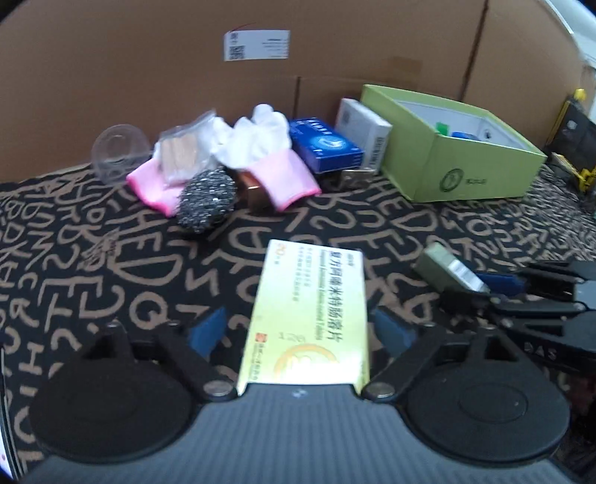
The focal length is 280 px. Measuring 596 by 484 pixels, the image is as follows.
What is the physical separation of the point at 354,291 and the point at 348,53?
326mm

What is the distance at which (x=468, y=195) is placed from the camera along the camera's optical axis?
303 mm

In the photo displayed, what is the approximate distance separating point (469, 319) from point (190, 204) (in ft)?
0.755

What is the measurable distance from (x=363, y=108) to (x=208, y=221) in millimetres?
250

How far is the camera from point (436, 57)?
1.127ft

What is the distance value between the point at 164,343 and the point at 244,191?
17.6 cm

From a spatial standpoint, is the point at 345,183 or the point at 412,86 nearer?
the point at 345,183

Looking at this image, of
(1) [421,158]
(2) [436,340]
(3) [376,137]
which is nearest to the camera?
(2) [436,340]

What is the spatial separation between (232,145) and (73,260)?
186 mm

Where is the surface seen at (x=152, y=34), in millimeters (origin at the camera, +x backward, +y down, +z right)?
(-219, -239, -168)

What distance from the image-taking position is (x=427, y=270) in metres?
0.202

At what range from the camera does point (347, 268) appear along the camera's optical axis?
183 millimetres

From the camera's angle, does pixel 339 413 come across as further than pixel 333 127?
No

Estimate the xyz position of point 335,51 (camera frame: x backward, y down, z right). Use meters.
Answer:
(-0.307, -0.257, 0.051)

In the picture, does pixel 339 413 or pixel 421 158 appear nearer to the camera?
pixel 339 413

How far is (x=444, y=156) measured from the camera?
0.245 meters

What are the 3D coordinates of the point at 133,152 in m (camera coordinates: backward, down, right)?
(-0.277, -0.107, -0.198)

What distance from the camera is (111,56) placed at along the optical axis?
214 millimetres

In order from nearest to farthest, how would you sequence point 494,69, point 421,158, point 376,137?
point 421,158, point 376,137, point 494,69

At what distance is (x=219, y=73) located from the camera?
28.6 centimetres

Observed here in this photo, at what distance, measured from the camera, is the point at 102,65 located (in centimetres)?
21.6

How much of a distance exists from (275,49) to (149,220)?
0.253 m

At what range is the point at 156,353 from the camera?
7.8cm
